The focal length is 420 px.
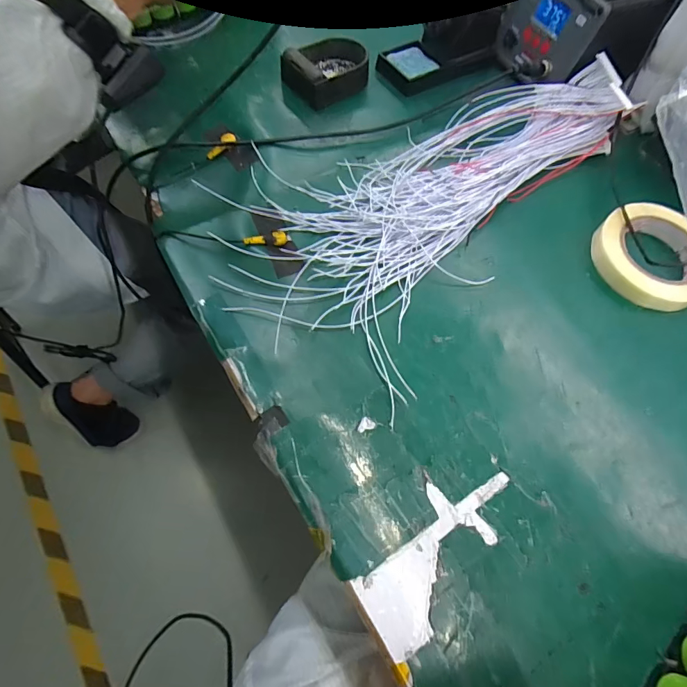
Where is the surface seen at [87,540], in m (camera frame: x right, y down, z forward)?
(-0.565, 0.435, 0.919)

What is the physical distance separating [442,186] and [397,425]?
251mm

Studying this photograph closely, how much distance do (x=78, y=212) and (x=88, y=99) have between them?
312 millimetres

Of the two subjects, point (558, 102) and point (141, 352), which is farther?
point (141, 352)

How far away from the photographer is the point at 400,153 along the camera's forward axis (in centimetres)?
46.6

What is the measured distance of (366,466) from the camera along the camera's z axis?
0.327m

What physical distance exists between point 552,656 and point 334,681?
234 millimetres

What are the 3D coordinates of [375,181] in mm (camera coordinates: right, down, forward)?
(33, -170, 436)

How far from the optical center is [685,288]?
0.401m

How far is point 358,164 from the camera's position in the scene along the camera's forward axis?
0.453 metres

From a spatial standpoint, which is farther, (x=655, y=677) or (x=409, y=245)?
(x=409, y=245)

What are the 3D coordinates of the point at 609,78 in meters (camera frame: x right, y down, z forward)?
(0.307, -0.306, 0.480)

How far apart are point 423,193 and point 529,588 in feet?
1.168

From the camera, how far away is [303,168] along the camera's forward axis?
457mm

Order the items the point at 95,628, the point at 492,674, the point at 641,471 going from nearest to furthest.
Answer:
the point at 492,674 < the point at 641,471 < the point at 95,628

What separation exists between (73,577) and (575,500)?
3.300 ft

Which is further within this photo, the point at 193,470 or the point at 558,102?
the point at 193,470

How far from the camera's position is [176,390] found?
100.9cm

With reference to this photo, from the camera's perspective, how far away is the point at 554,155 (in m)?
0.460

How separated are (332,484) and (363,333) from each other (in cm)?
13.1

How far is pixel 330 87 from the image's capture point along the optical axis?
49.1cm

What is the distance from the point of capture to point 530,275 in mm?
420

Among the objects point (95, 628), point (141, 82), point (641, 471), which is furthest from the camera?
point (95, 628)
